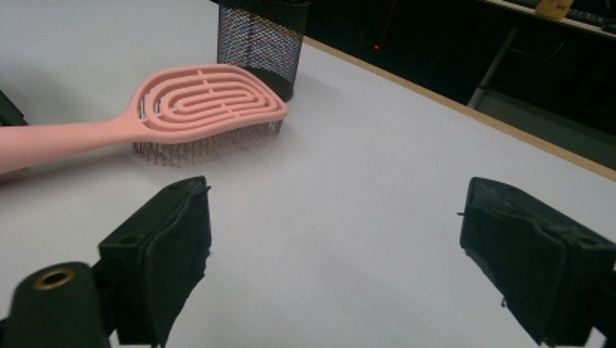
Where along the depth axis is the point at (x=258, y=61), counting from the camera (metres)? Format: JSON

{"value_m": 0.294}

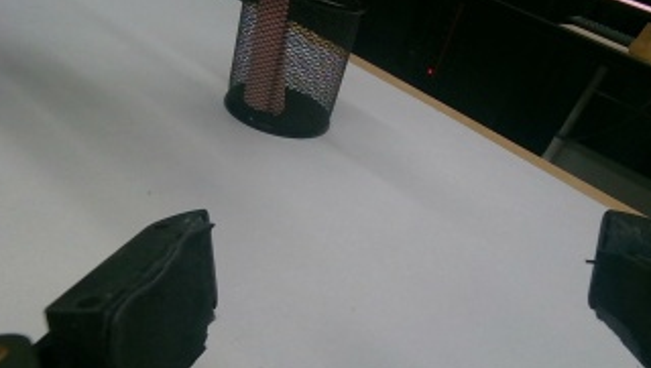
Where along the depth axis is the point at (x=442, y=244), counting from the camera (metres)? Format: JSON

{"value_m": 0.266}

